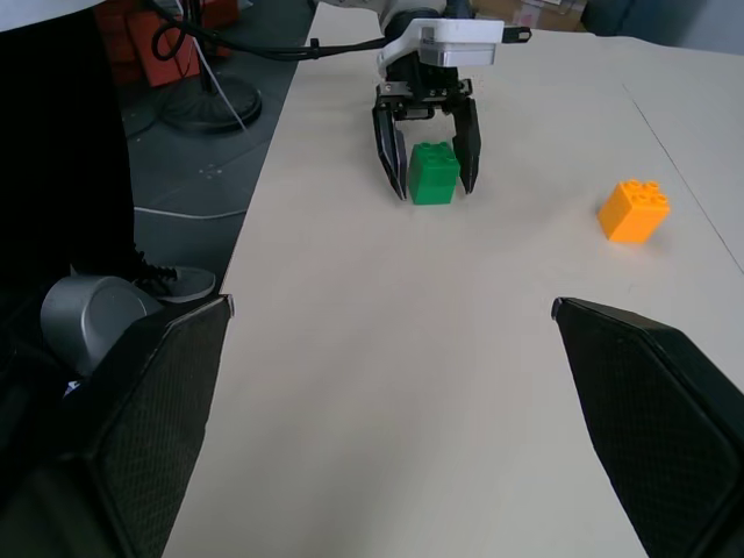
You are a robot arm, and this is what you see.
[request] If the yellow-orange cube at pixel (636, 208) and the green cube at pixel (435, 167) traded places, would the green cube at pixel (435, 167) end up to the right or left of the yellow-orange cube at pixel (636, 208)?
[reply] right
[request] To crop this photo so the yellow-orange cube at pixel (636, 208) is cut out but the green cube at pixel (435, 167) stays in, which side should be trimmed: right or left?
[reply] right
